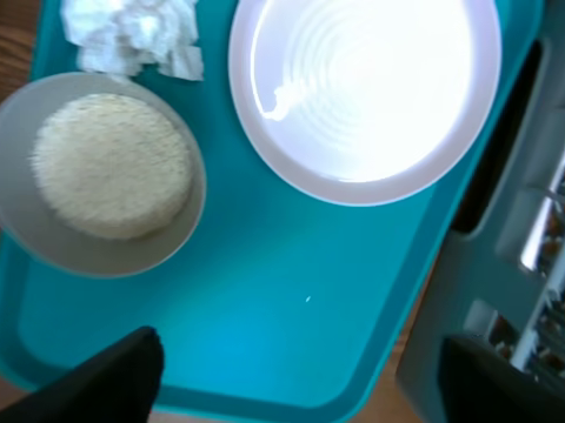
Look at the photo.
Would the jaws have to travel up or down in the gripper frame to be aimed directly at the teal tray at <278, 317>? down
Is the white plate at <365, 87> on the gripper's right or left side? right
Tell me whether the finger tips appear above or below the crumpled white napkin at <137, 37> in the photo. below
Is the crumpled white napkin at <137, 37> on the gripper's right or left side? left
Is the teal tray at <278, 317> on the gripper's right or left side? left
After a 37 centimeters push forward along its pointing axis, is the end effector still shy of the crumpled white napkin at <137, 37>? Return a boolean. false
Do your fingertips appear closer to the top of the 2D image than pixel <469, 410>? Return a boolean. true
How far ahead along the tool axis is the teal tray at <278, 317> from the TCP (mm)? around 174 millimeters
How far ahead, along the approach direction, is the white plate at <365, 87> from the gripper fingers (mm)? around 211 millimeters
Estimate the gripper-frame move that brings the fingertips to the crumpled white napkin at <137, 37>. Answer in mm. 89 millimeters left, 67 millimeters up and 157 millimeters forward
